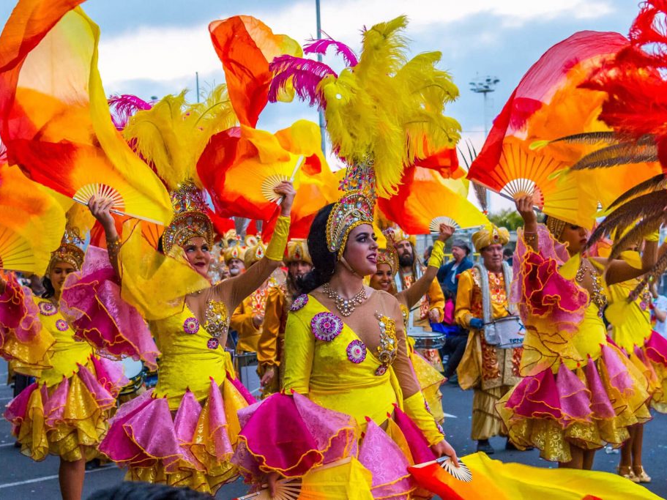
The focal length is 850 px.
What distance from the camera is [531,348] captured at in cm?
565

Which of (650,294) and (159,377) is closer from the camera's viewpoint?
(159,377)

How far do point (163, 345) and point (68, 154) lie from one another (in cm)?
126

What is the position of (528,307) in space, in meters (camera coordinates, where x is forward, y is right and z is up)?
(5.36, 1.24, -0.37)

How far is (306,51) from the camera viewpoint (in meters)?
4.77

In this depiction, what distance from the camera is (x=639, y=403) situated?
5.54m

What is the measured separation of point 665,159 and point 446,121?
1655mm

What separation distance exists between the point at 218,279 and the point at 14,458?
2634 millimetres

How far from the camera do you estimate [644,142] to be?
280 centimetres

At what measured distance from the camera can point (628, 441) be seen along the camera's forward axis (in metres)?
6.44

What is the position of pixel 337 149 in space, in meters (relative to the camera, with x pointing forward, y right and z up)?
(4.19, 0.02, 0.50)

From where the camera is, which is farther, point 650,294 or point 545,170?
point 650,294

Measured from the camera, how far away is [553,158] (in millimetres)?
4306

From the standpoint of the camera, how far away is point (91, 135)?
13.5 ft

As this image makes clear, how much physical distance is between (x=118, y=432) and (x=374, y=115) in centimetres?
216

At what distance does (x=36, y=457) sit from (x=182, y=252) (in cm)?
210

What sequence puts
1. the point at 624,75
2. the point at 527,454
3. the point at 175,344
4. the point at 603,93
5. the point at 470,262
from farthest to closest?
1. the point at 470,262
2. the point at 527,454
3. the point at 175,344
4. the point at 603,93
5. the point at 624,75

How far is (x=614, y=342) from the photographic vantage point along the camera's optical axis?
20.5 ft

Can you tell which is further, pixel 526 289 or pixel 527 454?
pixel 527 454

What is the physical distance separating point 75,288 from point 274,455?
181 centimetres

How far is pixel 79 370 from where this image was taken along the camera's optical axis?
20.3 feet

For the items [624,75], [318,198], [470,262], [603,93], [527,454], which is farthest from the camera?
[470,262]

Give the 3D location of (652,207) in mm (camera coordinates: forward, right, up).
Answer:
(2721, 1028, 137)
